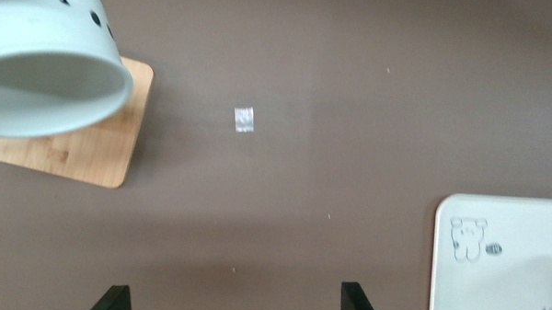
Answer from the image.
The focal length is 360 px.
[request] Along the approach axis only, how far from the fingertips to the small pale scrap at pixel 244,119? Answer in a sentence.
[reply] Only counting the approach direction, the small pale scrap at pixel 244,119 is forward of the fingertip plane by 31.1 centimeters.
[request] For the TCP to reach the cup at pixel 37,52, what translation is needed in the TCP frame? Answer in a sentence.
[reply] Along the gripper's own axes, the cup at pixel 37,52 is offset from the fingertips by 9.0 centimeters to the left, 10.9 centimeters up and 0.4 centimeters forward.
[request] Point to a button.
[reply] I'd need a view that shows the button, and this one doesn't.
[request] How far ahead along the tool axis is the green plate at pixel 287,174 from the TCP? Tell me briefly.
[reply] I can't spot any green plate.
